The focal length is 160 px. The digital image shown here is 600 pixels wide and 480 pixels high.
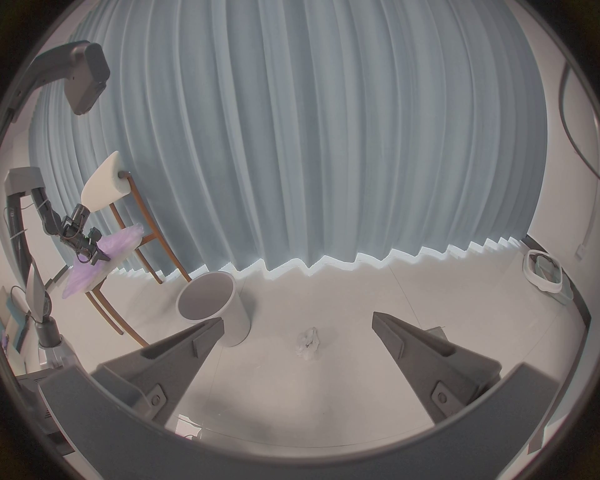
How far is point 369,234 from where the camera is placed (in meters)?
0.798

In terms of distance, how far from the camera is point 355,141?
546 mm

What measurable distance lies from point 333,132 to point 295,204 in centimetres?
35.4

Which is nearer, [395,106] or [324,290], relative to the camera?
[395,106]

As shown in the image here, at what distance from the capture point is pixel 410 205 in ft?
2.261

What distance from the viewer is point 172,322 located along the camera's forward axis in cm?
62.2

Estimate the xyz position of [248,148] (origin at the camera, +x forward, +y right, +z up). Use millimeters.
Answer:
(589, -205, 375)

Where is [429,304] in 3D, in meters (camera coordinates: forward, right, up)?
(0.575, 0.583, -0.283)

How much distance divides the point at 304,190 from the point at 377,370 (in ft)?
2.391

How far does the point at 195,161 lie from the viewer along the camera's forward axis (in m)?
0.595

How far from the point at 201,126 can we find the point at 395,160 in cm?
82.0

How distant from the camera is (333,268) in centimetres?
85.5

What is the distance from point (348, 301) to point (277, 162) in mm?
683

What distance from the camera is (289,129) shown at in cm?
54.8

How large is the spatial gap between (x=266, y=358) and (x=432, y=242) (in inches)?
41.52

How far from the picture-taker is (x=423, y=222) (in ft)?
2.403

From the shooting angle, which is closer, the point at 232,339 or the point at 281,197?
the point at 232,339

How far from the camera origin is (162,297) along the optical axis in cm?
77.2

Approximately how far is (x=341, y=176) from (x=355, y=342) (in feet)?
2.145

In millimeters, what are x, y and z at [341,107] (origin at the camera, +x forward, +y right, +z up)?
(475, 153, 484)
